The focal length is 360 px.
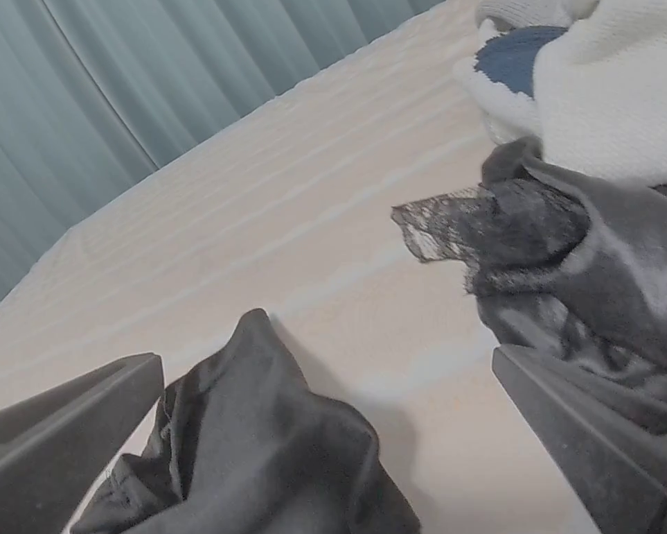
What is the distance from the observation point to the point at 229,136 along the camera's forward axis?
2.641ft

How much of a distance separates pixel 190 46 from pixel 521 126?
1.348m

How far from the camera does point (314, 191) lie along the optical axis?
1.040 feet

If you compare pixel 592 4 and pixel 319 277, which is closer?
pixel 592 4

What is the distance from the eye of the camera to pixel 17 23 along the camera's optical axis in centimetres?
92.2

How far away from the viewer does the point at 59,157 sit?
1.310 m

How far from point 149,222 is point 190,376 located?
466 millimetres

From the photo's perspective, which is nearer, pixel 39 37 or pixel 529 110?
pixel 529 110

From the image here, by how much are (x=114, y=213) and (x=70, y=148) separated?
0.810m

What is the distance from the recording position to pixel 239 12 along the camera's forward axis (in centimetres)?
103.3

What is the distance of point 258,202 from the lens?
1.210 ft

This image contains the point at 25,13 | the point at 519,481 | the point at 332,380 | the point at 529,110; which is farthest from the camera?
the point at 25,13

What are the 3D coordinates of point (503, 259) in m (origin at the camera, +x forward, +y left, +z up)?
(0.107, -0.052, 0.001)

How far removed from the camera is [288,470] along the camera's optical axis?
4.32 inches

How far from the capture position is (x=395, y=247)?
0.206 meters

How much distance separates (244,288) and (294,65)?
46.44 inches

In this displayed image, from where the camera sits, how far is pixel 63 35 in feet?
3.266

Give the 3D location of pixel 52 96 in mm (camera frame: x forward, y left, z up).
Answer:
(1136, 1197, 654)

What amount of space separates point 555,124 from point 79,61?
1.631m

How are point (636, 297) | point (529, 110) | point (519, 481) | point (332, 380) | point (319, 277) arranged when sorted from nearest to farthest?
point (636, 297), point (519, 481), point (529, 110), point (332, 380), point (319, 277)

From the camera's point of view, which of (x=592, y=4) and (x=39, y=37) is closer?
(x=592, y=4)

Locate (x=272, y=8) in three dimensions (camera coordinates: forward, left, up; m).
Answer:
(1.035, 0.213, 0.892)

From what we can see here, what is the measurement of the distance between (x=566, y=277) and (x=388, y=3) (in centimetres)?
134.1
